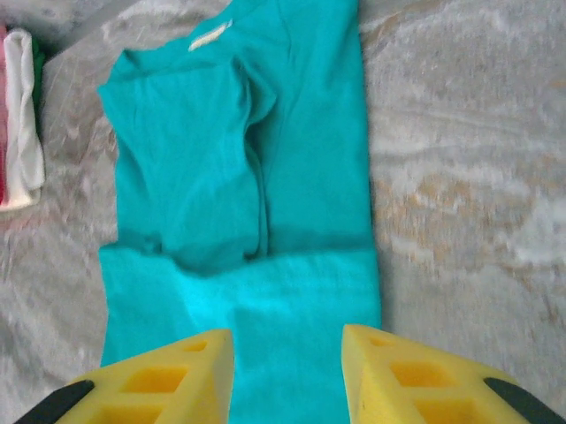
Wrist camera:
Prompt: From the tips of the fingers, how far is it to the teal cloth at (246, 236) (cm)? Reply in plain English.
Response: From the end effector fingertips to the teal cloth at (246, 236) it is 13.8 centimeters.

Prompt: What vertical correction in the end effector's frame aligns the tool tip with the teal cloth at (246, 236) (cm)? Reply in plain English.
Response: In the tool frame, the vertical correction needed to align with the teal cloth at (246, 236) is 3.9 centimeters down.

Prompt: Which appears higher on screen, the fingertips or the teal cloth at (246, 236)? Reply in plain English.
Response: The teal cloth at (246, 236) is higher in the 2D image.

